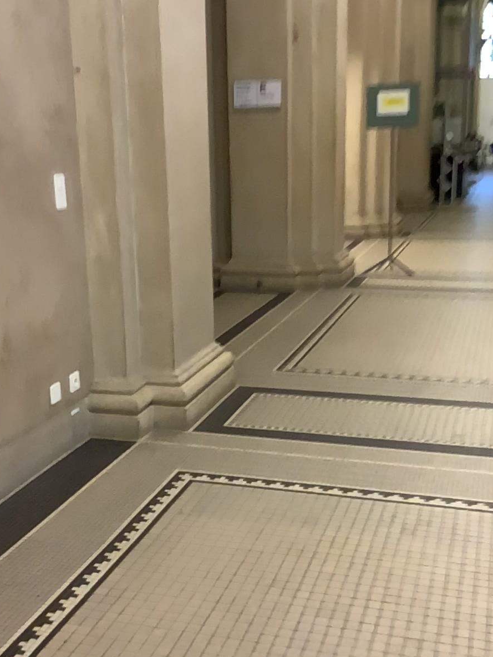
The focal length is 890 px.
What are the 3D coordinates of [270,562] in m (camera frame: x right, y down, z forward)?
(0.08, 0.78, 2.93)

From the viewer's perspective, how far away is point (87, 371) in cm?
421

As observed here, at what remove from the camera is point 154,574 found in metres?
2.86

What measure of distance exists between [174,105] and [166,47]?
0.90ft

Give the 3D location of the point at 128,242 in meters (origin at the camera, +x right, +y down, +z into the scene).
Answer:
(-0.55, -0.40, 4.15)

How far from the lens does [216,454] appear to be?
3901 millimetres

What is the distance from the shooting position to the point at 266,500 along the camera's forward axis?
344 cm

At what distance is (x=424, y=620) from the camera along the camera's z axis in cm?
255

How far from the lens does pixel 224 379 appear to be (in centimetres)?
489

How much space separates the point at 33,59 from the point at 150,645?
7.82 feet

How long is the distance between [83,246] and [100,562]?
166 cm

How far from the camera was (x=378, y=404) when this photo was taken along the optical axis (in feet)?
14.8

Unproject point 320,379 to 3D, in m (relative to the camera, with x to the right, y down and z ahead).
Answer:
(0.41, 0.28, 4.88)

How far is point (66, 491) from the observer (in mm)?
3543

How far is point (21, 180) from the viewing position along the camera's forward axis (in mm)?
3592
